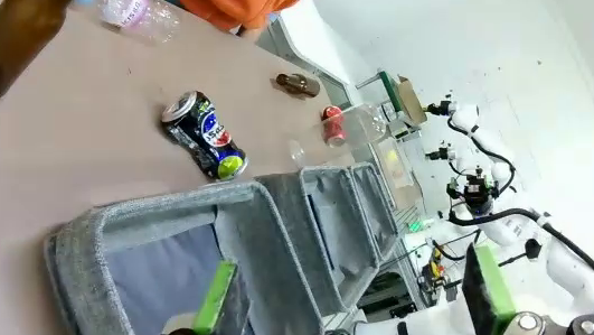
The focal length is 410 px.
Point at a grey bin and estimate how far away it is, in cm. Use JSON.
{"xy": [340, 221], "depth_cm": 82.8}
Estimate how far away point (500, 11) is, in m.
3.32
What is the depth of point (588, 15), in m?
2.62
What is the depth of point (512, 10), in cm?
326.1
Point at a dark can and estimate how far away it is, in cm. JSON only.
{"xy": [189, 122], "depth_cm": 50.9}
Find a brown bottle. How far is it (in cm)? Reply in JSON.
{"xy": [30, 16], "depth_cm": 23.7}
